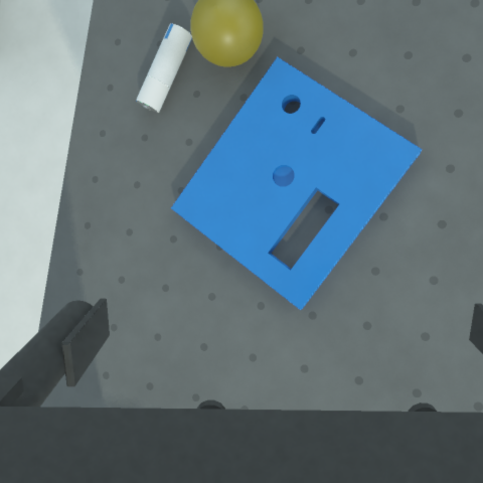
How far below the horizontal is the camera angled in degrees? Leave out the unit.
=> 75
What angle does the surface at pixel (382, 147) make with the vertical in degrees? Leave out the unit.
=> 90
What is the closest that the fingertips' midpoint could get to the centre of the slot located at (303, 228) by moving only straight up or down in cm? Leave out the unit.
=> 4.9
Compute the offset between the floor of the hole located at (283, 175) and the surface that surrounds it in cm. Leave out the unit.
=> 0.6
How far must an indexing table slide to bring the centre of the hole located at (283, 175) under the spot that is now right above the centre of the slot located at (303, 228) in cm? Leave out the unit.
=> 4.4
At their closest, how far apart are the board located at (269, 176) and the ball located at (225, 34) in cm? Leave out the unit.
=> 1.6
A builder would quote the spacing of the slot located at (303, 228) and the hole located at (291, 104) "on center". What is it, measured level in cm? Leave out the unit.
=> 9.9
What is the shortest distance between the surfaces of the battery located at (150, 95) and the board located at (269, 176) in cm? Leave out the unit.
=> 6.2
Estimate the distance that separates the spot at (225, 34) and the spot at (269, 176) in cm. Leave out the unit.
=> 10.8
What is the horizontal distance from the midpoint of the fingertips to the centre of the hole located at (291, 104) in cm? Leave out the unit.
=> 14.6
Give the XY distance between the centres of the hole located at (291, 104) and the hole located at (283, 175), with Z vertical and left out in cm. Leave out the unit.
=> 5.7
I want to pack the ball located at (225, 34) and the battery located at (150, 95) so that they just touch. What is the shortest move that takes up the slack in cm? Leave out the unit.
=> 1.3
